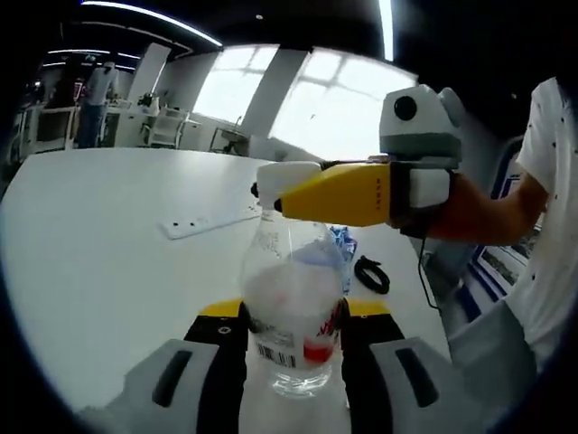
3D dist the white power strip at (206, 220) to the point at (417, 242) ... 8.2 ft
depth at the point at (283, 152) ... 9.0 ft
estimated depth of the white power strip at (206, 220) ... 1.2 ft
the point at (192, 201) range from camera ... 1.3 ft
